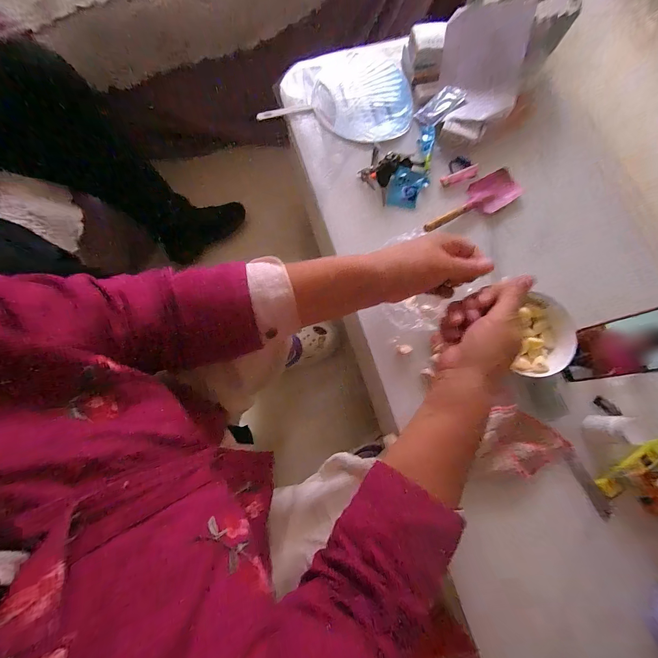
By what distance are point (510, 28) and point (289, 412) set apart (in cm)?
91.6

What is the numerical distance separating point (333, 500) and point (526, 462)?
0.948ft

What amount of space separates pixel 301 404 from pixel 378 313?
1.328 ft

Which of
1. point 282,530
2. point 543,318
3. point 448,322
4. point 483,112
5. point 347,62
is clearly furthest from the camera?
point 347,62

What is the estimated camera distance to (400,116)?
60.3 cm

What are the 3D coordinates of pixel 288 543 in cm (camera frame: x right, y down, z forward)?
(-4.8, 25.3, 35.6)

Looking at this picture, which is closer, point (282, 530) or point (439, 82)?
point (282, 530)

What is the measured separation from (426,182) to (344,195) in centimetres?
15.6

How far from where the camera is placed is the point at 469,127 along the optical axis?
22.47 inches

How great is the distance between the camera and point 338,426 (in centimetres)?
75.9

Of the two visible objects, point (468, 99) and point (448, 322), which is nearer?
point (448, 322)

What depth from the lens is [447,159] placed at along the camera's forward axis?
0.578 m

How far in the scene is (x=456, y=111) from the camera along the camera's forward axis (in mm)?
577

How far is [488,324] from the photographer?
11.77 inches

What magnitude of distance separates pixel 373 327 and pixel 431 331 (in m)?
0.094

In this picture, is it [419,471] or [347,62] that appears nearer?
[419,471]

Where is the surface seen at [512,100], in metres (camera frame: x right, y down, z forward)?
(0.335, -0.417, 0.551)

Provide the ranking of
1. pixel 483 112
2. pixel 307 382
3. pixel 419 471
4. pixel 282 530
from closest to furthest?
pixel 419 471 → pixel 282 530 → pixel 483 112 → pixel 307 382

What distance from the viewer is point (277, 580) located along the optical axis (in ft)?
1.070

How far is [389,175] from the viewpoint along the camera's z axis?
0.561m

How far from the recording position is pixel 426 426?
0.998 feet

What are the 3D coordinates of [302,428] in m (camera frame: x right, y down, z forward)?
(-0.068, 0.256, 0.778)

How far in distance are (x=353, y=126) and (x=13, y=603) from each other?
72.3 cm
